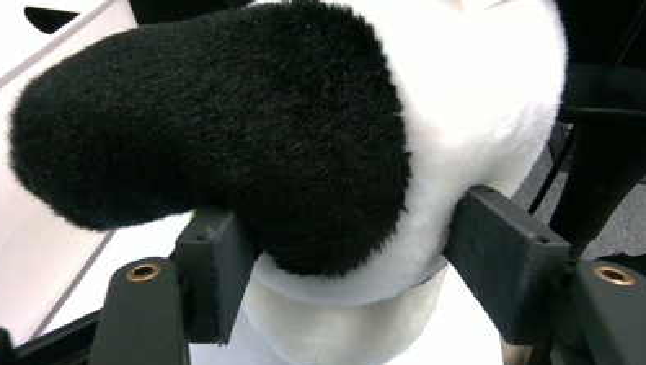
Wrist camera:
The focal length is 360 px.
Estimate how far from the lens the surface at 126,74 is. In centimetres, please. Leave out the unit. 8.9
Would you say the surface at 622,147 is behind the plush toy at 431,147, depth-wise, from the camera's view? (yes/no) yes
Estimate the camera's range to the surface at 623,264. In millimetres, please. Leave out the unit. 376
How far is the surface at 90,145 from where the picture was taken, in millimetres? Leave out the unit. 90
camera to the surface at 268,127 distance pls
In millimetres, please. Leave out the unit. 91
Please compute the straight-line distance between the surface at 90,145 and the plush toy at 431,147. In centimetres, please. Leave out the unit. 9.0
